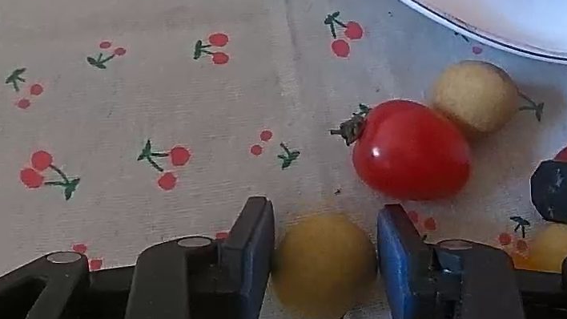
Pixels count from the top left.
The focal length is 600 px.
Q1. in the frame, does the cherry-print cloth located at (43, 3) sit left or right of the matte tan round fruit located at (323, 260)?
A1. left

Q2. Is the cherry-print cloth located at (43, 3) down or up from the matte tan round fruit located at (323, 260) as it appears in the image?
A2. up

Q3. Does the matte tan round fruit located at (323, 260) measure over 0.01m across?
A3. yep

